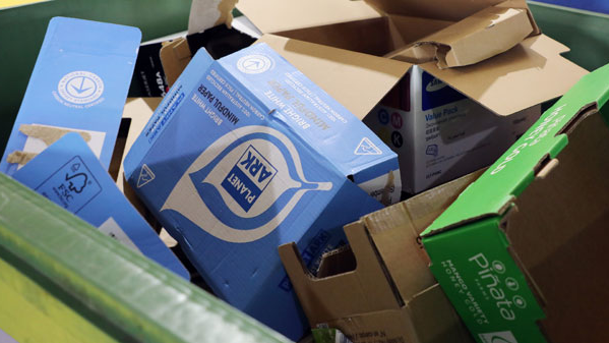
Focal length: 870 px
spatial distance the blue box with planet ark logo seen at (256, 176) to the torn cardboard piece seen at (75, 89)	28.3 cm
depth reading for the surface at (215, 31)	122.3 cm
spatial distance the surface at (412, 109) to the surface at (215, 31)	35.0 cm
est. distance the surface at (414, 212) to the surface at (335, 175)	8.7 cm
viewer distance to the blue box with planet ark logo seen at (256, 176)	91.3 cm
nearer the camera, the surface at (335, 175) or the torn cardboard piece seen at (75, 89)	the surface at (335, 175)
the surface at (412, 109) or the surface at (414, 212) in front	the surface at (414, 212)
